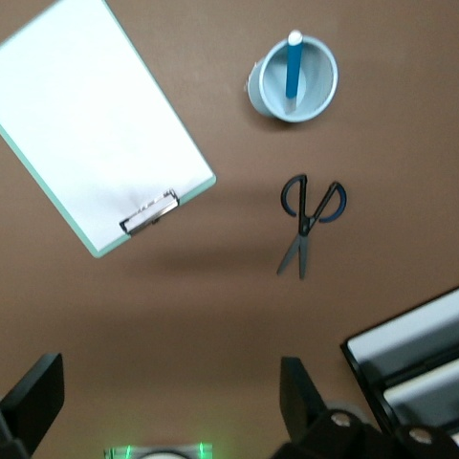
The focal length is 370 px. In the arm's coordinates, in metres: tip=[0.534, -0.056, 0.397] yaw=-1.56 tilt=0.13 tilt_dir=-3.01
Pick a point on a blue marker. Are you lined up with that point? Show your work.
Blue marker: at (295, 38)
Spot straight below the gripper: (184, 206)
Offset right in the image: about 0.123 m
Offset up in the image: about 0.200 m
Image right, in the arm's axes = (cos(yaw), sin(yaw)) = (cos(-1.56), sin(-1.56)) = (0.011, -1.000)
Image up, in the arm's axes = (-sin(yaw), cos(yaw)) = (1.000, 0.011)
Move = offset right * image right + offset up * image up = 0.123 * (0.011, -1.000) + 0.200 * (1.000, 0.011) = (0.201, -0.121) m
New position = tip + move = (0.534, -0.056) + (0.201, -0.121) = (0.735, -0.177) m
Length of the move = sqrt(0.201^2 + (-0.121)^2) = 0.235 m
Lined up (within 0.02 m)? 0.235 >= 0.02, so no
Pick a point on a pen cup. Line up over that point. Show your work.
Pen cup: at (318, 61)
Spot straight below the gripper: (184, 206)
Offset right in the image: about 0.164 m
Offset up in the image: about 0.184 m
Image right, in the arm's axes = (cos(yaw), sin(yaw)) = (cos(-1.56), sin(-1.56)) = (0.011, -1.000)
Image up, in the arm's axes = (-sin(yaw), cos(yaw)) = (1.000, 0.011)
Move = offset right * image right + offset up * image up = 0.164 * (0.011, -1.000) + 0.184 * (1.000, 0.011) = (0.186, -0.162) m
New position = tip + move = (0.534, -0.056) + (0.186, -0.162) = (0.720, -0.218) m
Length of the move = sqrt(0.186^2 + (-0.162)^2) = 0.247 m
Lined up before the move (within 0.02 m)? 0.247 >= 0.02, so no
